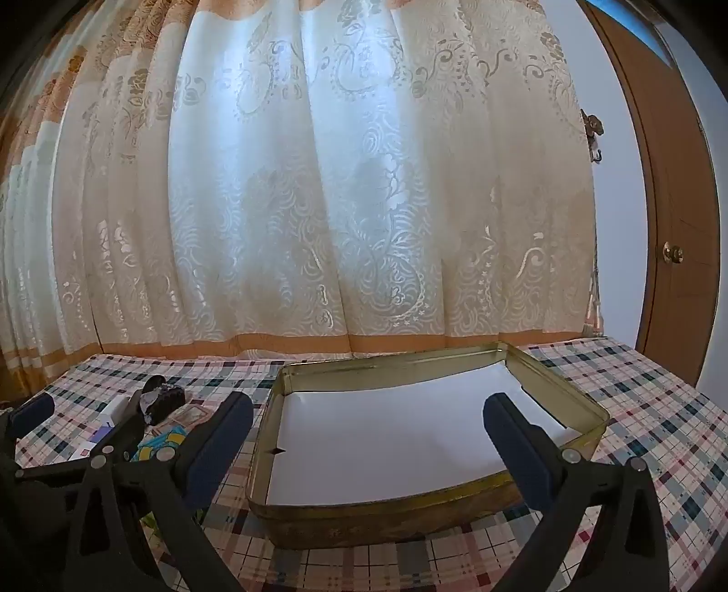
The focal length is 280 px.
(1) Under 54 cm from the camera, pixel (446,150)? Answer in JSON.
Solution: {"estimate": true}
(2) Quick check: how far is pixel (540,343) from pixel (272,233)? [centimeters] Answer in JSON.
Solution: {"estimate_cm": 48.3}
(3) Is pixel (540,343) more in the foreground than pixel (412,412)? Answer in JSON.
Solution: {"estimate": false}
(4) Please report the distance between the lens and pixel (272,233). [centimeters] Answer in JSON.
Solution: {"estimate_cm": 38.2}
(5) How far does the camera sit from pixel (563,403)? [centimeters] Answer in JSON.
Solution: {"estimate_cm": 22.5}
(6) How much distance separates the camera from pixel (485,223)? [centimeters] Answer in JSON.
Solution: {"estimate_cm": 37.3}
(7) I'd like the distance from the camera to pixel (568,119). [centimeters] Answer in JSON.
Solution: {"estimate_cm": 29.3}
